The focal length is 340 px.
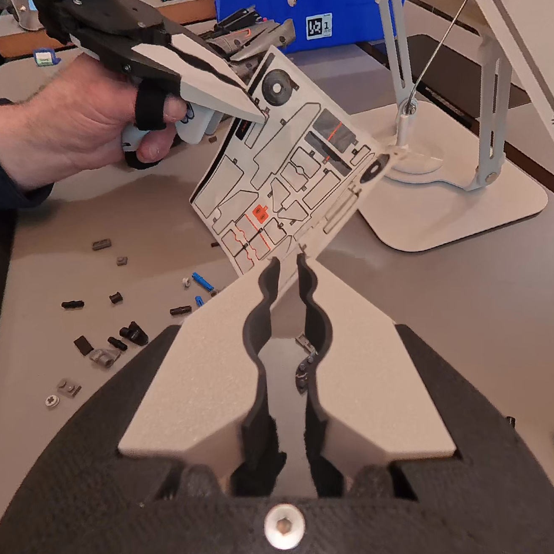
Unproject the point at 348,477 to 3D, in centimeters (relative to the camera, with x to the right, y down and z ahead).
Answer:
(1.6, 4.4, 7.1)

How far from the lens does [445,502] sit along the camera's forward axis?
5.3 cm

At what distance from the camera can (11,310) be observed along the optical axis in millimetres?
292

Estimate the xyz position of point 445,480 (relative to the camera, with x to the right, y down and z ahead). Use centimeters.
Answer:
(3.0, 3.6, 5.7)

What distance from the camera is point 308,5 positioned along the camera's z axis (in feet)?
1.707

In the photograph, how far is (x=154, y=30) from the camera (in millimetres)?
279

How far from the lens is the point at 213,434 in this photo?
6.5cm

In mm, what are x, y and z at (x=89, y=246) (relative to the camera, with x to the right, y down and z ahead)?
(-177, -27, 332)

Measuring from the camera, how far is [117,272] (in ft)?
1.008

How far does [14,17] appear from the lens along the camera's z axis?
68.8 cm

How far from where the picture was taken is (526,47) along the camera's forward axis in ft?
0.481

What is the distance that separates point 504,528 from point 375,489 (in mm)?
20

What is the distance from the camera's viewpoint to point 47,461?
2.40 inches
